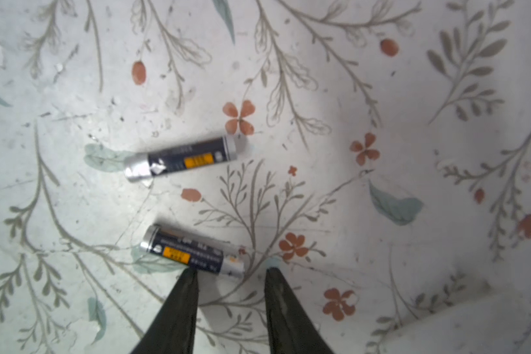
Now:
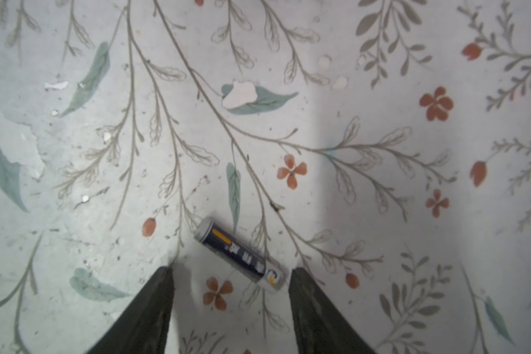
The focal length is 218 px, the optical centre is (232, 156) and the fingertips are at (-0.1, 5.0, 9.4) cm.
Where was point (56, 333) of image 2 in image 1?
[96, 215]
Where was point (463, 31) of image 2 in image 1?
out of view
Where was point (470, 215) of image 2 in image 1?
out of view
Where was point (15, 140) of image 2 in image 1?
out of view
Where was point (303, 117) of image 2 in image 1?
out of view
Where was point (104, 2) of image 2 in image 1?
out of view
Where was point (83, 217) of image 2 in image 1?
[67, 89]
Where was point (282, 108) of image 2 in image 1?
out of view
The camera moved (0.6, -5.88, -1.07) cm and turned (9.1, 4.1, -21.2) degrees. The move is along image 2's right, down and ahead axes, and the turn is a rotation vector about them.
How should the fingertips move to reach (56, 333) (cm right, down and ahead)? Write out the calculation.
Match in image 1: (96, 215)
Lens distortion: small
Corrected for the turn = (96, 215) rotated by (-9.1, -4.1, 21.2) degrees = (47, 195)
Shift in y = 195 - 333 = -138 px
Pixels from centre = 195 - 156 = 39 px
Depth = (focal length · move down - pixels from centre · move ahead) / shift = (218 · (-5.88) - 39 · (-1.07)) / (-138) = (-1281.84 - (-41.73)) / (-138) = -1240.11 / (-138) = 9.0 cm
Right of the camera ≈ -7.3 cm
Down from the camera ≈ 6.9 cm
Offset = (right, down, depth) - fingertips = (-7.3, 6.9, 9.0) - (-0.1, 5.0, 9.4) = (-7.2, 1.9, -0.4) cm
Would the fingertips close on that exact spot? no
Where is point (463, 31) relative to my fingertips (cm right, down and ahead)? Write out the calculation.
Match in image 1: out of view, so can't triangulate
Depth by eye ≈ 10.8 cm
Right of the camera ≈ 11.5 cm
Down from the camera ≈ -5.8 cm
Offset = (right, down, depth) - fingertips = (11.5, -5.8, 10.8) - (-0.1, 5.0, 9.4) = (11.6, -10.8, 1.4) cm
Would the fingertips close on that exact spot? no
